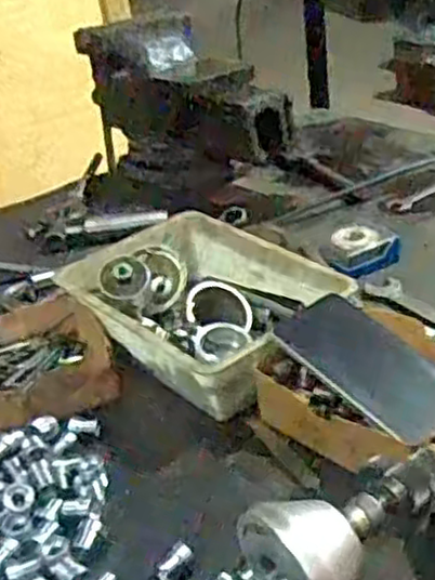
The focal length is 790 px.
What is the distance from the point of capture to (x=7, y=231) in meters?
1.007

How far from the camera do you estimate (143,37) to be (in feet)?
3.616

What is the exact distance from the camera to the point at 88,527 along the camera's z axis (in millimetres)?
539

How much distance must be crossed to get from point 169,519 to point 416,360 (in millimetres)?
227

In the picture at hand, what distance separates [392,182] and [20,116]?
4.941 feet

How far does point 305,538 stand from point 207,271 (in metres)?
0.578

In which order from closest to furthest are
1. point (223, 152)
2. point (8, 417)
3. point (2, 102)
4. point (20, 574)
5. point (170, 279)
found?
point (20, 574) < point (8, 417) < point (170, 279) < point (223, 152) < point (2, 102)

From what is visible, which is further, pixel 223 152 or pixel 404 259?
pixel 223 152

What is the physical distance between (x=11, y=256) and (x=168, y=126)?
29.0cm

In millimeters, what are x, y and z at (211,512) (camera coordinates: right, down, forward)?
(-4, 157, 548)

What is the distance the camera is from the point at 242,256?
787mm

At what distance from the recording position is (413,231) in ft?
2.878

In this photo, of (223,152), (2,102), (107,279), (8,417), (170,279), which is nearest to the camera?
(8,417)

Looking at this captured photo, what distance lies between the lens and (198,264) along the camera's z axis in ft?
2.800

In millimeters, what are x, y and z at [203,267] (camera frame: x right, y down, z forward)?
(-14, -23, 850)

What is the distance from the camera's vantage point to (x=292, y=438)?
609 mm

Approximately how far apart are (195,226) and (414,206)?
0.298 metres

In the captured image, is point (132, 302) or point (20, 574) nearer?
point (20, 574)

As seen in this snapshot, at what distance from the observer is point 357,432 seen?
1.745 ft

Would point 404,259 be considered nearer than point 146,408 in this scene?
No

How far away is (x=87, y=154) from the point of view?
238.3 cm

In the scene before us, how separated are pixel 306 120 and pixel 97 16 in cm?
121.2

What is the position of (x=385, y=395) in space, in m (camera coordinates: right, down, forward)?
(0.135, 0.084, 0.621)
